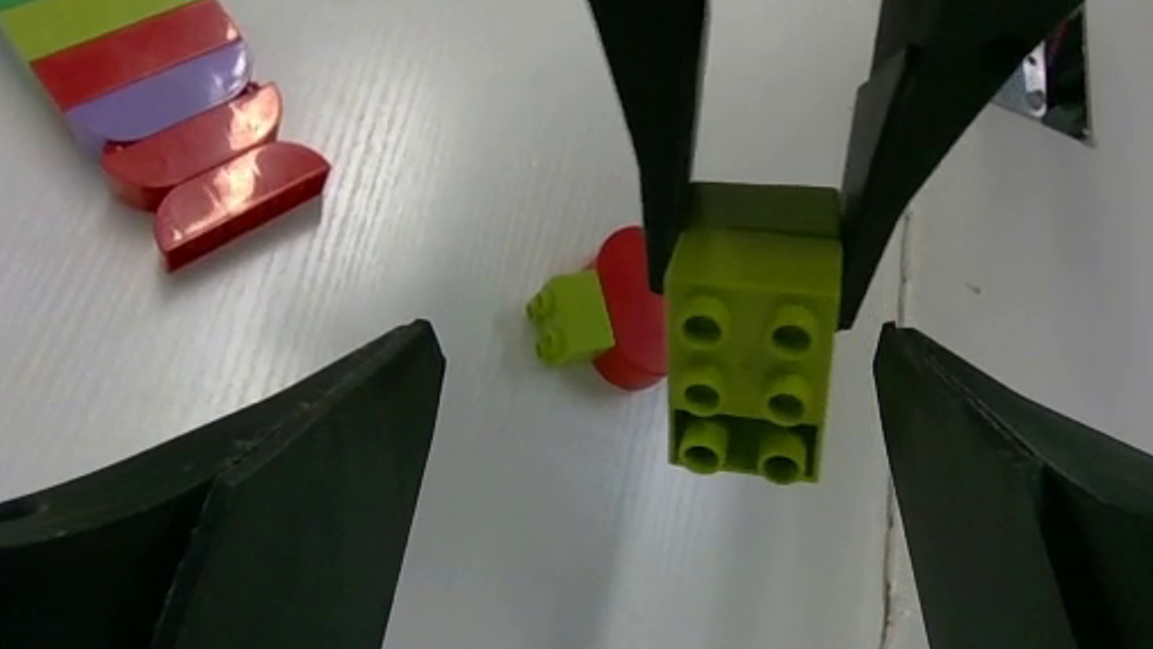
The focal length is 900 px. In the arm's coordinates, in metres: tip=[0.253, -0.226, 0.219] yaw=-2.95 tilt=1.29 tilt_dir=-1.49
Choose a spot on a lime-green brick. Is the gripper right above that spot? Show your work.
Lime-green brick: pixel (750, 354)
Where the gripper would land: (472, 501)
Gap right in the picture ≈ 0.023 m
Gap up in the picture ≈ 0.005 m
Picture right, in the arm's axes = (cos(yaw), sin(yaw)) = (cos(-2.95), sin(-2.95)) = (-0.982, -0.190)
Picture up, in the arm's axes = (-sin(yaw), cos(yaw)) = (0.190, -0.982)
Move = gap right * picture right + gap up * picture up = 0.023 * (-0.982, -0.190) + 0.005 * (0.190, -0.982) = (-0.022, -0.009) m
Goal = tip + move = (0.253, -0.226) + (-0.022, -0.009) = (0.231, -0.235) m
Length of the move = sqrt((-0.022)^2 + (-0.009)^2) = 0.024 m
Lined up (within 0.02 m)? 0.024 >= 0.02, so no
